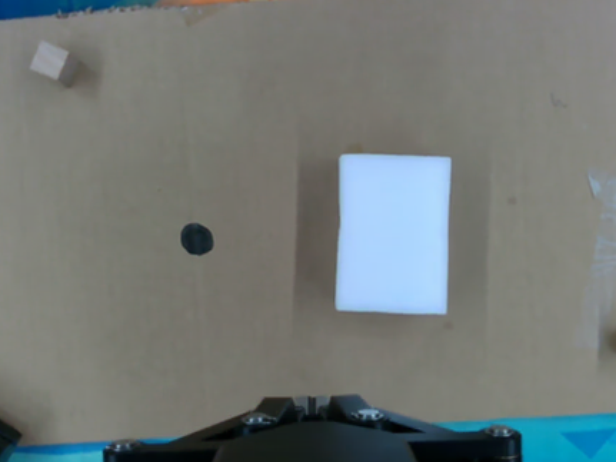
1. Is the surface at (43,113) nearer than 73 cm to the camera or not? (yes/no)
Yes
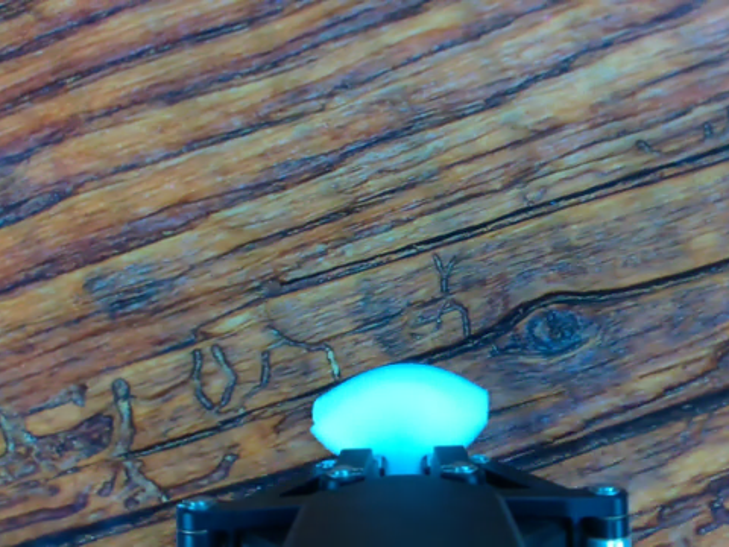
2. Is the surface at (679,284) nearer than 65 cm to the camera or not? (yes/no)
Yes
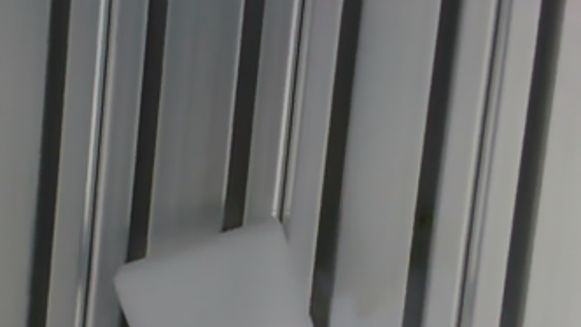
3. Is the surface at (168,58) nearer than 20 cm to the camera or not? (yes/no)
No
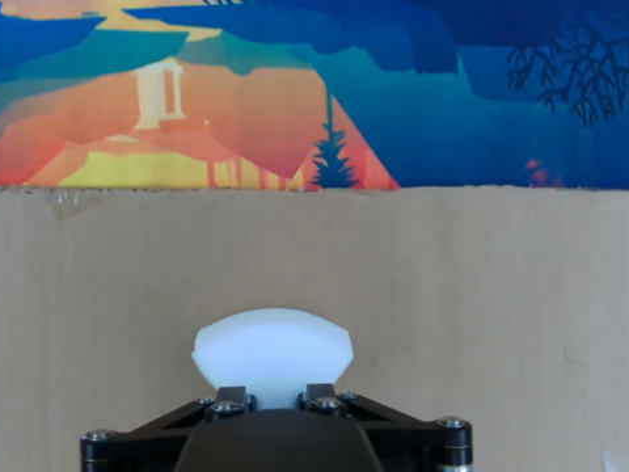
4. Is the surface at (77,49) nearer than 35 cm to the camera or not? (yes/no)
Yes
